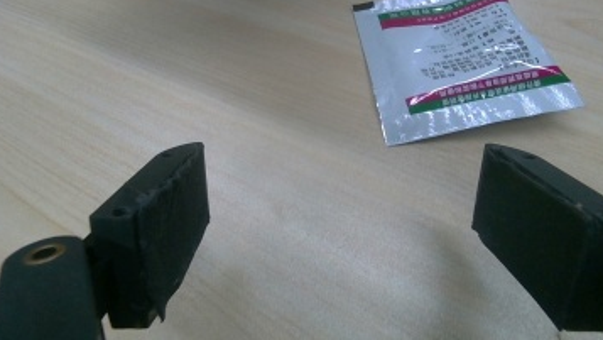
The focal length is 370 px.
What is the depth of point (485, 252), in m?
0.111
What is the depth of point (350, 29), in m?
0.173
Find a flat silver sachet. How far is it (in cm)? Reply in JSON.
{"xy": [460, 53], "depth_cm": 14.9}
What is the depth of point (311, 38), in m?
0.170
